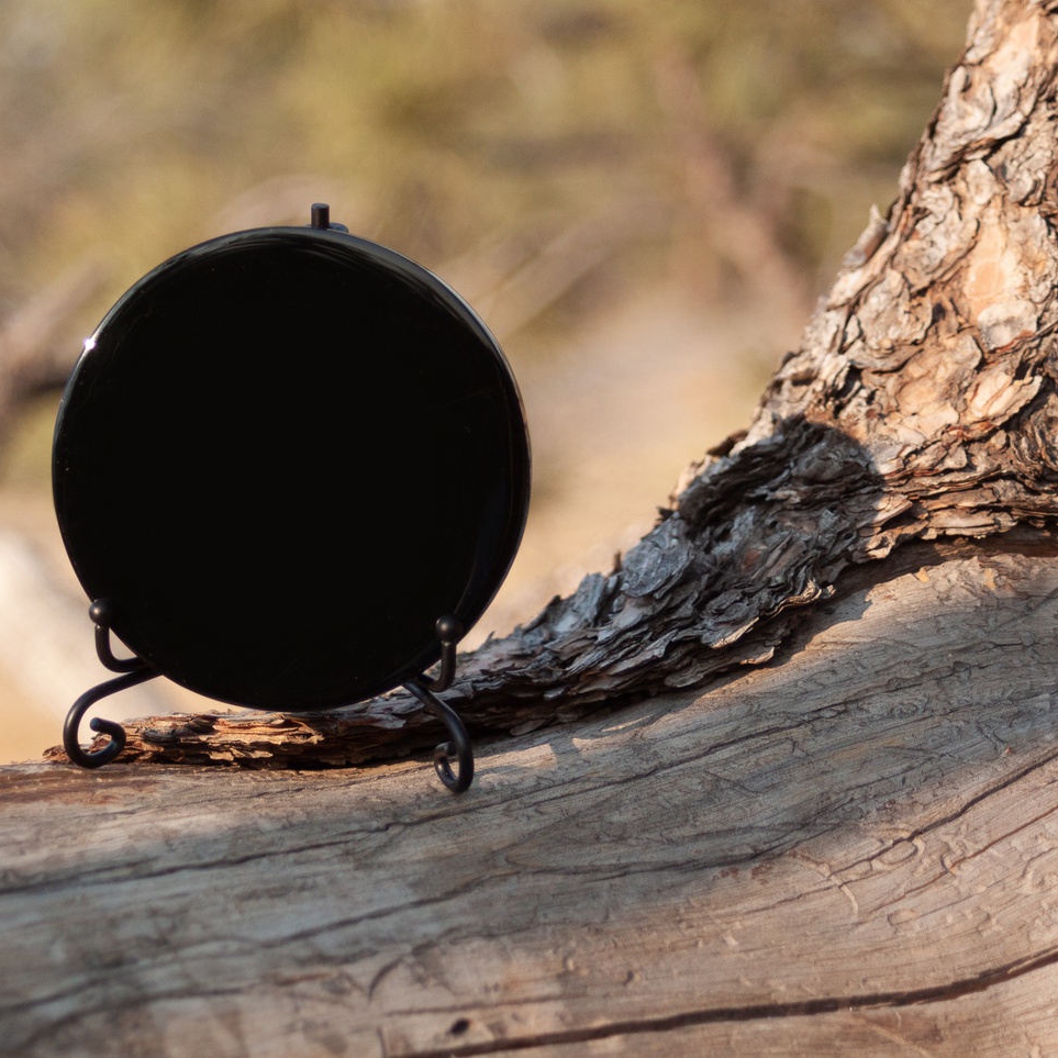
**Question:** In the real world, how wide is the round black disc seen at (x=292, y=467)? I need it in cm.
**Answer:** Roughly 15.0 cm.

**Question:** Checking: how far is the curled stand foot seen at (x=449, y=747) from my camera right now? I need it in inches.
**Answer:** Roughly 16.9 in.

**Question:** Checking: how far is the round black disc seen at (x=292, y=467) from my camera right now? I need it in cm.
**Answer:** Roughly 42.9 cm.

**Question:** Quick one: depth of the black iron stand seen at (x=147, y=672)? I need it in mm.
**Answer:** Roughly 453 mm.

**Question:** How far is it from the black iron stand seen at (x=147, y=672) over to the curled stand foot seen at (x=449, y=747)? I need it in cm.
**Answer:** Roughly 10.4 cm.

